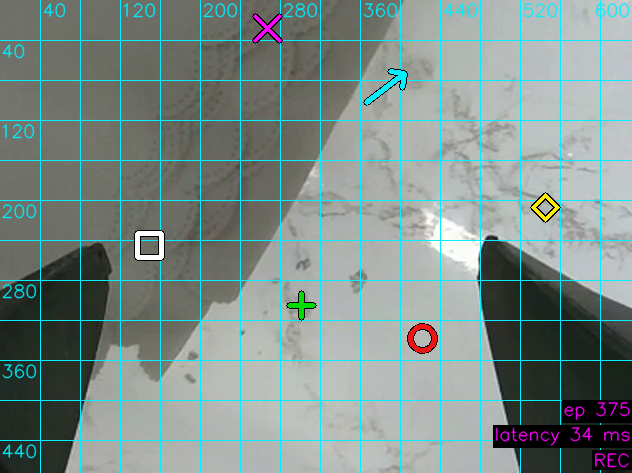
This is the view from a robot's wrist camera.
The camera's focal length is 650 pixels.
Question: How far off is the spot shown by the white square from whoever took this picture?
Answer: 27.4 centimeters

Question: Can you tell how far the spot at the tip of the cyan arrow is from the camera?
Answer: 25.6 centimeters

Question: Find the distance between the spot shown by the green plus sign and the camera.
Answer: 29.4 centimeters

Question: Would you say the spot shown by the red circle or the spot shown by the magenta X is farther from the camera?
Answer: The spot shown by the red circle

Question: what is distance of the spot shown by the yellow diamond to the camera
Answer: 27.2 centimeters

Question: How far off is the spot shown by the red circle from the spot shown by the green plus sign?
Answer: 5.6 centimeters

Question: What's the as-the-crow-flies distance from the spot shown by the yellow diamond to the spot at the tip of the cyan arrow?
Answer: 8.1 centimeters

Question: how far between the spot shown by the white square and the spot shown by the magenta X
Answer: 10.3 centimeters

